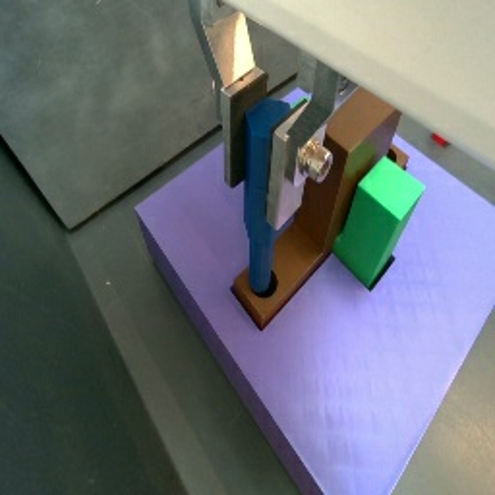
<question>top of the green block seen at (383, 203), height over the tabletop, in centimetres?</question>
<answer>10.9 centimetres</answer>
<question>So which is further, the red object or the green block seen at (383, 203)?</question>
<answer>The red object</answer>
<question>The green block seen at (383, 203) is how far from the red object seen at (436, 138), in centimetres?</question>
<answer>26.5 centimetres</answer>
